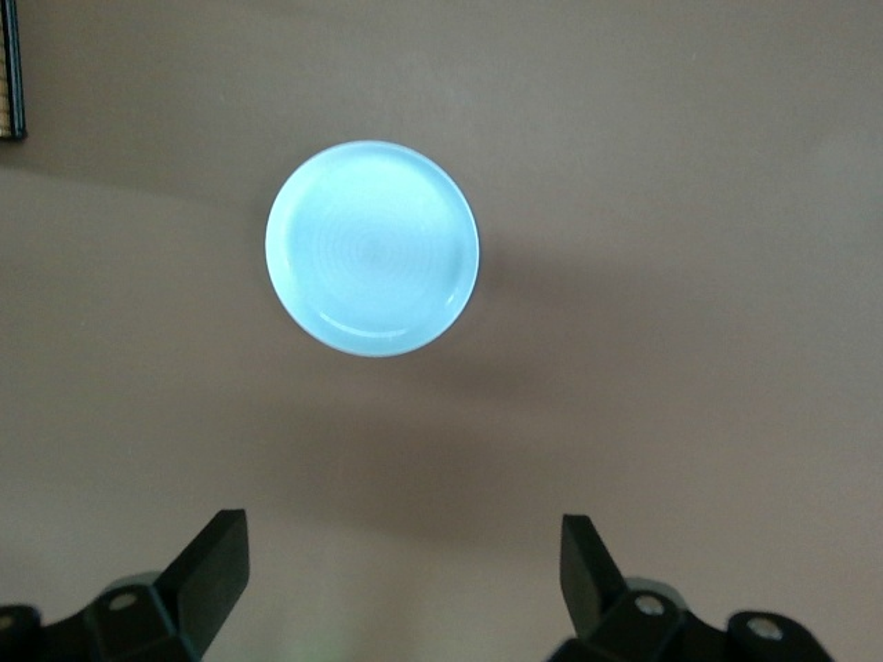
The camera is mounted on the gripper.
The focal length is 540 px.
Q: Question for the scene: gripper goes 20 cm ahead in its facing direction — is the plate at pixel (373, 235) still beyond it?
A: Yes.
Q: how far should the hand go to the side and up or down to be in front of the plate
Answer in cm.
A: 5.0 cm to the left / 11.0 cm up.
